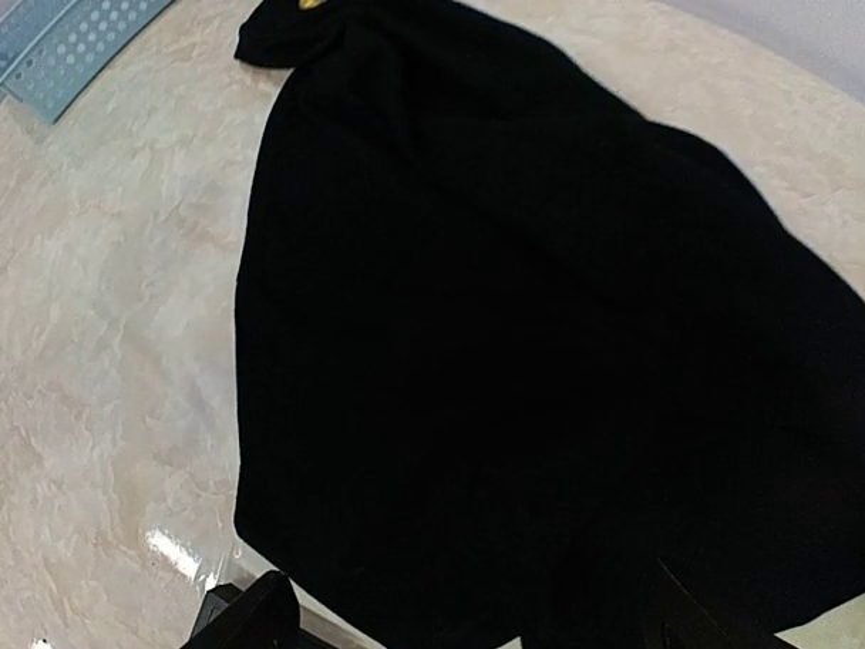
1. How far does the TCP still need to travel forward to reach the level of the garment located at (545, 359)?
130 mm
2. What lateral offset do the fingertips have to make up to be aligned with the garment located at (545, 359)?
Right: 39 mm
